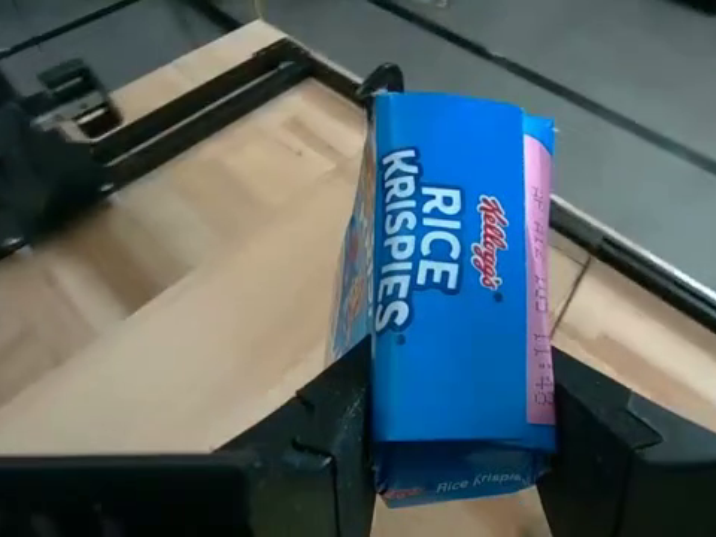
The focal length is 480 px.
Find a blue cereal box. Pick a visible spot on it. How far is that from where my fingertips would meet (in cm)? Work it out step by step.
Where the fingertips would meet: pixel (453, 351), depth ≈ 10.9 cm
Blue cereal box: pixel (445, 284), depth ≈ 8.3 cm
Ahead = object depth - fingertip depth = 8.3 - 10.9 = -2.6 cm
Right of the fingertips ≈ -0.4 cm
Down from the fingertips ≈ -1.6 cm
Total distance = sqrt(ahead^2 + right^2 + down^2) = sqrt((-2.6)^2 + (-0.4)^2 + (-1.6)^2) = 3.1 cm
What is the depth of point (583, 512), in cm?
7.1
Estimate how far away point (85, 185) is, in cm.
53.6
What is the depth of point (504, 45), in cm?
218.0
